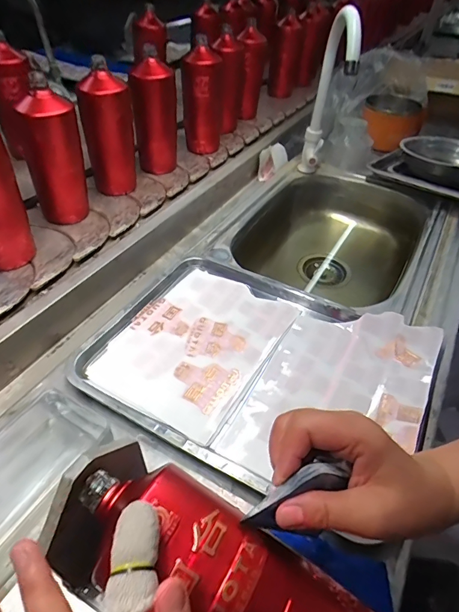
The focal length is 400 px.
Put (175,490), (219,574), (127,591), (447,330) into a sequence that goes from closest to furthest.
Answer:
(127,591), (219,574), (175,490), (447,330)

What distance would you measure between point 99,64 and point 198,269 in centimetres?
36.1

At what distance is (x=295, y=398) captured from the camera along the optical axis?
0.469 metres

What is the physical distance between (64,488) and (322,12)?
1444 mm

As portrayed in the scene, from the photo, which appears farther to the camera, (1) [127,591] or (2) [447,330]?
(2) [447,330]

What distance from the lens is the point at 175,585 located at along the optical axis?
0.210 meters

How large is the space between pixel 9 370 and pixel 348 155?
2.687 ft

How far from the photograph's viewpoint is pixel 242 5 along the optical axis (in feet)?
4.302

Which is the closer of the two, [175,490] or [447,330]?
[175,490]

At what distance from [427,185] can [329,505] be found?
0.773 metres

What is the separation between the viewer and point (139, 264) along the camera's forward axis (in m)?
0.674

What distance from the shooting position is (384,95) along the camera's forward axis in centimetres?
102.8

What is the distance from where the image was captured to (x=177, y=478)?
27.7 cm

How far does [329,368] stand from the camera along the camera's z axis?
0.506 m

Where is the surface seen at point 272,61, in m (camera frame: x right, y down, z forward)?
(0.127, -0.718, 1.172)

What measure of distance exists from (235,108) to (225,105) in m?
0.073

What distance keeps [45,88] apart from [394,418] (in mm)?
616

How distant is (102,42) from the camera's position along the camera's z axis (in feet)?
5.141

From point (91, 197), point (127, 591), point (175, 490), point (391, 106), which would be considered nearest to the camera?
point (127, 591)

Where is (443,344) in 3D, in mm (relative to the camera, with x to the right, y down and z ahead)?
(277, 50, 521)

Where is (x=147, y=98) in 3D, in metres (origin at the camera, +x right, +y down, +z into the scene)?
(-0.152, -0.381, 0.737)

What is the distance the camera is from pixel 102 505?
0.272 meters
